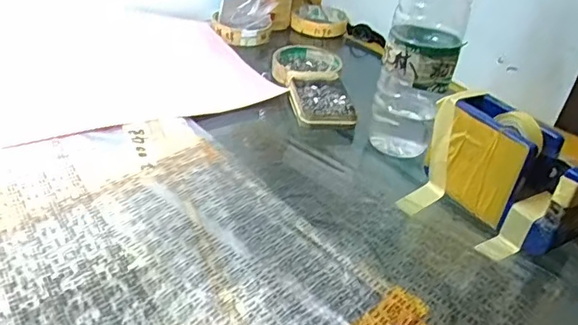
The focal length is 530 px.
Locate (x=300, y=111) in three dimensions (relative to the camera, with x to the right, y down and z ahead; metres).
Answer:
(0.012, -0.054, 0.561)

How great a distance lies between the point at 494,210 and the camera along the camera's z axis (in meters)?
0.434

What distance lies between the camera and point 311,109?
0.572 m

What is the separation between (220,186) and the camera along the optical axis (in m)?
0.435

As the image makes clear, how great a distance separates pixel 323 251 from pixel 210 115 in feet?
0.755

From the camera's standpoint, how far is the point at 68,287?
0.332 metres

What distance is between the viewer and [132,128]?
498 millimetres

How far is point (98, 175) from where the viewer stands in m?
0.431

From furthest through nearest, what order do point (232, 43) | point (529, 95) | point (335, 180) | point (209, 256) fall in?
point (232, 43)
point (529, 95)
point (335, 180)
point (209, 256)

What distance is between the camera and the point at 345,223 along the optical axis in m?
0.418

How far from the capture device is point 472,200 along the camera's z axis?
451mm

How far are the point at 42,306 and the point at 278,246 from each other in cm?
15.6

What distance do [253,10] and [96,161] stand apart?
15.88 inches

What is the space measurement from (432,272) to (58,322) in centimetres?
24.8

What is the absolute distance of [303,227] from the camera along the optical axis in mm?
406

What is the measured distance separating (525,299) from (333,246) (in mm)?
137

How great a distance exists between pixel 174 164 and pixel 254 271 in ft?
0.472

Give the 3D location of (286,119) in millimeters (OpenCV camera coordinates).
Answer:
(-3, -47, 573)

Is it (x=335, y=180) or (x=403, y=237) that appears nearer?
(x=403, y=237)

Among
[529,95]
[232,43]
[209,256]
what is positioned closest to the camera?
[209,256]

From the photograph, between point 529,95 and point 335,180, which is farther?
point 529,95

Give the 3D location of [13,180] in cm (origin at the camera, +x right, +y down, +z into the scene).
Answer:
(-21.7, 1.4, 41.7)

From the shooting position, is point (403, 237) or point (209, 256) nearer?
point (209, 256)
